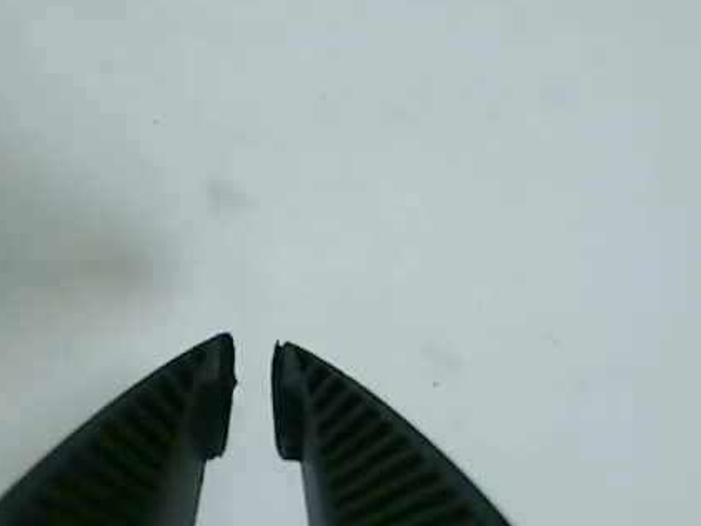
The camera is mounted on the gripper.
1. Report the depth value at pixel (75,476). I need it in mm. No need to be exact. Tell me briefly.
Estimated at 96 mm.
2. What's the length of the vector from pixel (175,67) to pixel (72,180) in mm? No need to be exact. Tell me briefly.
Approximately 29 mm.
3. Estimate how far from the lens pixel (297,362) is. I need it in mm. No need to be exact. Tell me briefly.
About 130 mm.
4. How far off is pixel (583,24) from whoever took this picture in mm? No need to be exact. Tell me briefly.
179 mm, roughly.
5. What's the depth to pixel (175,67) in mm? No need to be exact. Tell me briefly.
144 mm from the camera.
6. Less than 200 mm between the lens and pixel (72,180)?
yes
7. Give the depth of pixel (631,288) relative to the camera. I need it in mm. No need to be exact. Tell me briefly.
About 201 mm.
8. Quick one: depth of pixel (363,273) in mm? No need to be exact. Tell me briefly.
169 mm, roughly.
